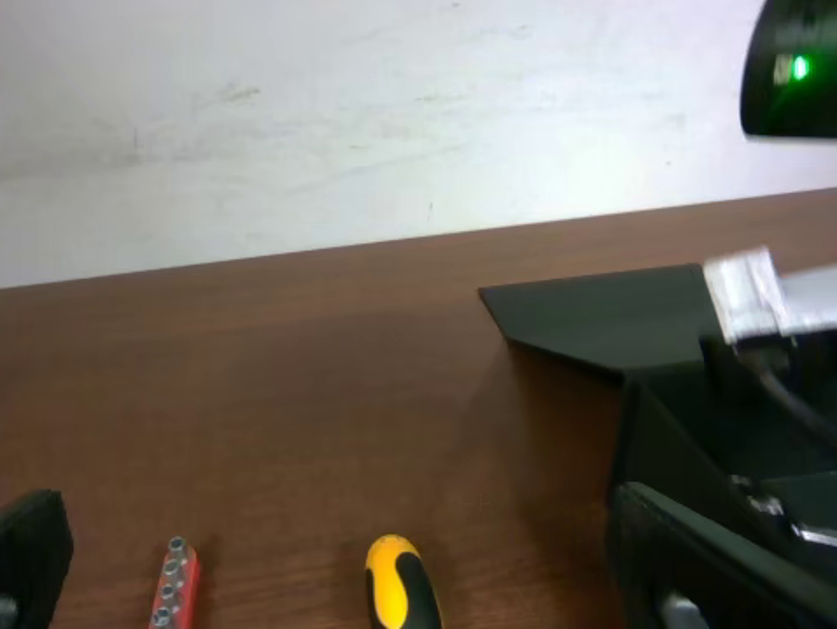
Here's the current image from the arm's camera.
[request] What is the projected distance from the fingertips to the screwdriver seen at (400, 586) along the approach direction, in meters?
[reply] 0.094 m
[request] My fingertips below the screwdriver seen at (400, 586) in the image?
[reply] no
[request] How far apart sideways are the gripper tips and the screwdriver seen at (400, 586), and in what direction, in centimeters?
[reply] right 2.5 cm
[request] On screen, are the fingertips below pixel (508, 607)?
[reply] no
